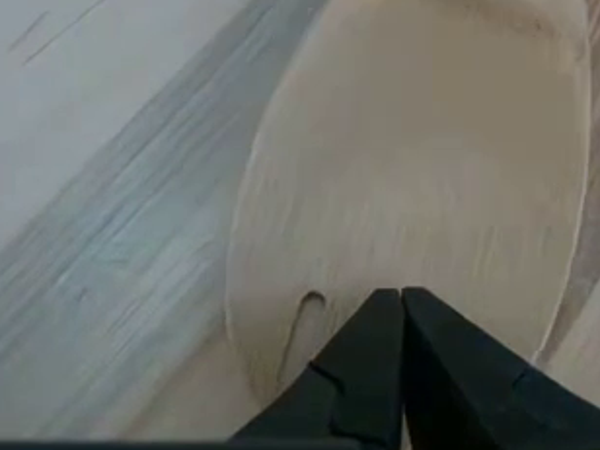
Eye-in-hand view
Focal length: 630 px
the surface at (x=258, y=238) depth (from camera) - 10.3 centimetres.
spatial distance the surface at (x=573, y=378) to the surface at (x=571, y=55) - 5.7 centimetres.
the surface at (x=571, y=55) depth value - 11.1 centimetres.
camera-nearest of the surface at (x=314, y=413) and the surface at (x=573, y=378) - The surface at (x=314, y=413).
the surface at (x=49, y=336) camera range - 9.6 centimetres.
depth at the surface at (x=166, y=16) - 10.6 centimetres.
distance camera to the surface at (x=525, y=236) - 10.5 centimetres.
